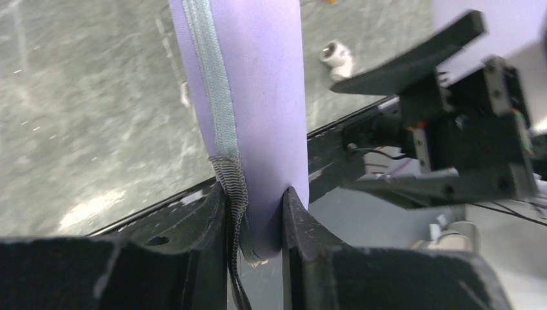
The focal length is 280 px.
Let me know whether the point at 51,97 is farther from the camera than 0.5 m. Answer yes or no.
No
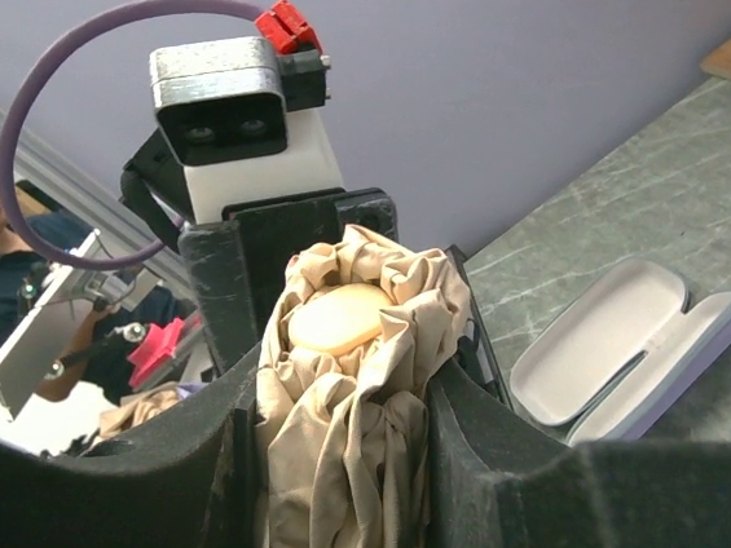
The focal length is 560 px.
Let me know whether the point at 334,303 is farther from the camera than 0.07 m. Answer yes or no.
Yes
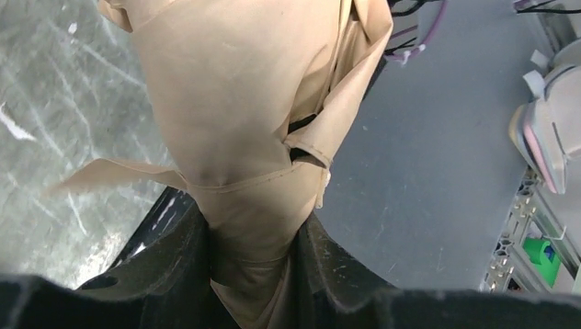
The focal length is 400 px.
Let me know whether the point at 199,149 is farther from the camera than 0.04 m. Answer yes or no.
Yes
